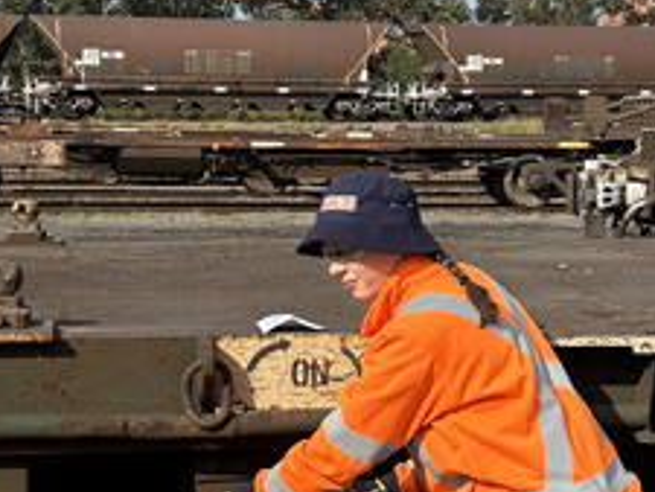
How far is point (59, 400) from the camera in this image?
299 centimetres

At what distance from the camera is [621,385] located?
317 centimetres

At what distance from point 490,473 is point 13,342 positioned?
3.49ft

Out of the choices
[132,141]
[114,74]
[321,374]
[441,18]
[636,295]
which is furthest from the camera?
[441,18]

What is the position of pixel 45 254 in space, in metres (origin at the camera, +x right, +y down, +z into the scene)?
(-1.15, 0.04, 5.57)

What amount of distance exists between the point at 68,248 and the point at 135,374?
292 cm

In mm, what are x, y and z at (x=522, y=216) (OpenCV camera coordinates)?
(2311, -338, 16292)

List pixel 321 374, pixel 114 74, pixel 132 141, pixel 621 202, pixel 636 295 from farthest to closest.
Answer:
pixel 114 74 > pixel 132 141 > pixel 621 202 > pixel 636 295 > pixel 321 374

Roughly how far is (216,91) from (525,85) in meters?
6.48

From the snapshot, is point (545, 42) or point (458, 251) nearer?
point (458, 251)

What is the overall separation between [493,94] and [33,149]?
47.4 ft

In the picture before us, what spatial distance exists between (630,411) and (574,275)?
183cm

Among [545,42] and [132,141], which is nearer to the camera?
[132,141]

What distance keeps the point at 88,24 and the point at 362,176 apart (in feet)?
86.8

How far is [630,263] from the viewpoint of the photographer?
5357 mm

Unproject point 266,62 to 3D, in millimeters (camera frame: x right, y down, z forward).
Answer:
(-1252, -3733, 28409)

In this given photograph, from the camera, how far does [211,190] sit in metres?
18.5

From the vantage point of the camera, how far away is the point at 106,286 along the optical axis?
448 cm

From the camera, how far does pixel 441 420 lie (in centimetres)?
271

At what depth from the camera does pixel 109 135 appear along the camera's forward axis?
17.3 m

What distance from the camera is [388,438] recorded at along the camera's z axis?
263 centimetres

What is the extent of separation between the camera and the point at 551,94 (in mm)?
29142

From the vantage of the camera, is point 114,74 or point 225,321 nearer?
point 225,321
